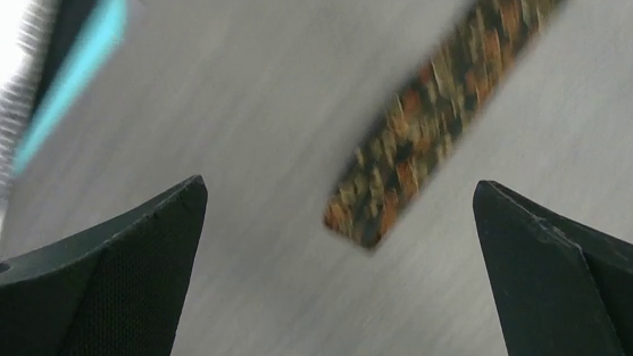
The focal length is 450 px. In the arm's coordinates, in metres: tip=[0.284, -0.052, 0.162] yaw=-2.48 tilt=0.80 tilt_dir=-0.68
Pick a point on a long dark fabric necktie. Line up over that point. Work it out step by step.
Long dark fabric necktie: at (413, 138)
Spot straight below the gripper: (395, 138)
Gap right in the picture ≈ 0.011 m
Gap up in the picture ≈ 0.000 m
Picture right, in the arm's axes = (cos(yaw), sin(yaw)) = (cos(-2.48), sin(-2.48)) = (-0.789, -0.614)
Picture up, in the arm's axes = (-sin(yaw), cos(yaw)) = (0.614, -0.789)
Move = gap right * picture right + gap up * picture up = 0.011 * (-0.789, -0.614) + 0.000 * (0.614, -0.789) = (-0.009, -0.007) m
Goal = tip + move = (0.284, -0.052) + (-0.009, -0.007) = (0.275, -0.059) m
Distance to move = sqrt((-0.009)^2 + (-0.007)^2) = 0.011 m
Lined up to begin with (within 0.02 m)? 0.011 < 0.02, so yes
